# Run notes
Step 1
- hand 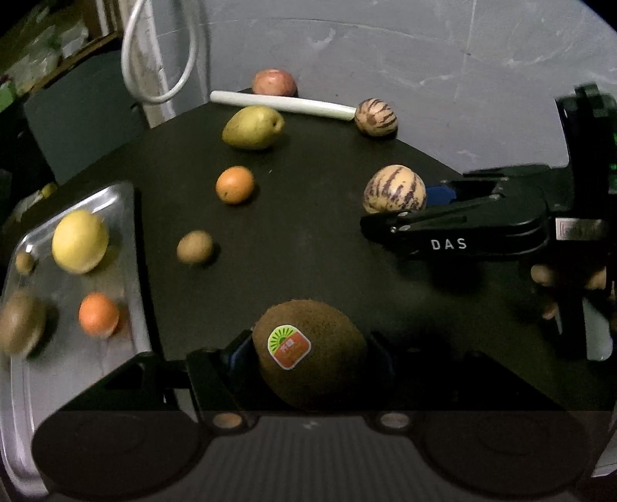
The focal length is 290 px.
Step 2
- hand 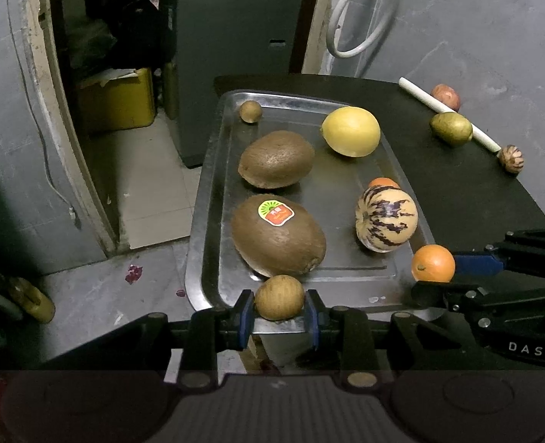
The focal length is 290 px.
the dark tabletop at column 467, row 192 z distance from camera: 31.3 centimeters.
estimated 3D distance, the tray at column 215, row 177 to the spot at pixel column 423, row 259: 17.9 centimeters.
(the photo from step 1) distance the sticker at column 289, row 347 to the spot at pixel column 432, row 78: 31.3 centimeters.
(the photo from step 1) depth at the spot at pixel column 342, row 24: 26.7 centimeters.
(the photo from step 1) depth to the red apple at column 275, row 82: 36.2 centimeters.
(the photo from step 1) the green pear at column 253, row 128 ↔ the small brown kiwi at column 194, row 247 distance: 15.2 centimeters.
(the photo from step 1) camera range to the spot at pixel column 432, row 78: 24.8 centimeters.
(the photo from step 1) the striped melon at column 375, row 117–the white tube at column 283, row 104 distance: 14.1 centimeters.
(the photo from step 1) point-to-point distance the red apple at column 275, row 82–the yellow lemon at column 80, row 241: 34.4 centimeters.
